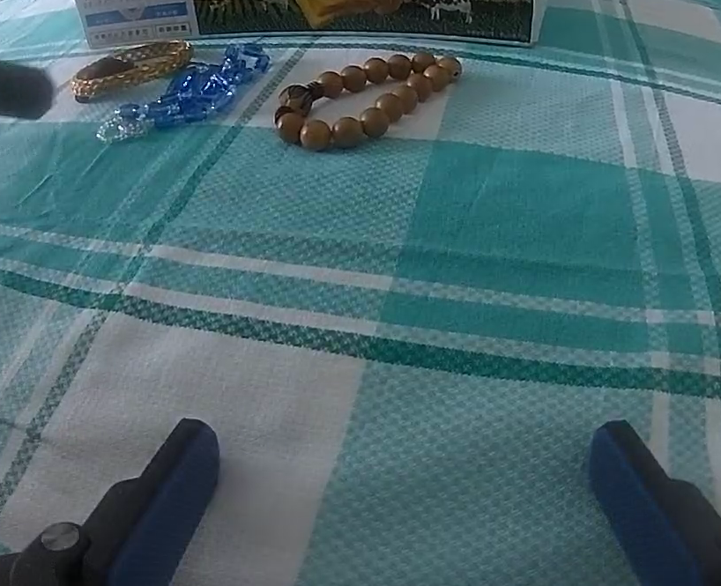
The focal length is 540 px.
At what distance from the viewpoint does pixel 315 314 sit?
14.2 centimetres

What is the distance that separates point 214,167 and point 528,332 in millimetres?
124

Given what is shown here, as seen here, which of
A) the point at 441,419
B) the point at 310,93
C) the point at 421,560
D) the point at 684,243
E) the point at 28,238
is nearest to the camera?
the point at 421,560

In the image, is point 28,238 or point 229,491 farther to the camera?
point 28,238

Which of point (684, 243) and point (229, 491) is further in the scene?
point (684, 243)

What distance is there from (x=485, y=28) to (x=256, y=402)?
0.214m

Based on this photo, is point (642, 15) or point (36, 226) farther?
point (642, 15)

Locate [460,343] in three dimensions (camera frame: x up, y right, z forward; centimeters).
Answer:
(-1.3, 2.5, 13.4)

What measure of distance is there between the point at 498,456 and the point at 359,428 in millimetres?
32

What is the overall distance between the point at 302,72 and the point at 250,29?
6.1cm

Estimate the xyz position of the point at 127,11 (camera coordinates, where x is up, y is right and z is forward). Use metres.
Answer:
(0.161, -0.138, 0.263)

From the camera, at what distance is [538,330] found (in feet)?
0.442

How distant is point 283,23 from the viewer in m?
0.259

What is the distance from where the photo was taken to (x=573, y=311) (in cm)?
13.8

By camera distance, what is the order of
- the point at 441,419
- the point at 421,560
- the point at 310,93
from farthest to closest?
the point at 310,93 > the point at 441,419 > the point at 421,560

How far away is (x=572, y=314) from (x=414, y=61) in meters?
0.140

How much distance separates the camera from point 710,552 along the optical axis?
6.1 cm

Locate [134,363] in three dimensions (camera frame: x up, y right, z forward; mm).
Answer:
(-19, -60, 134)

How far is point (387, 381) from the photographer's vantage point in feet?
0.421

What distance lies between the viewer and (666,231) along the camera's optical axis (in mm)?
155

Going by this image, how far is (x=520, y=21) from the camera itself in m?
0.235

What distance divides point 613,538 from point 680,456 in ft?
0.090

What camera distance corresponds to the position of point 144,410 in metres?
0.125
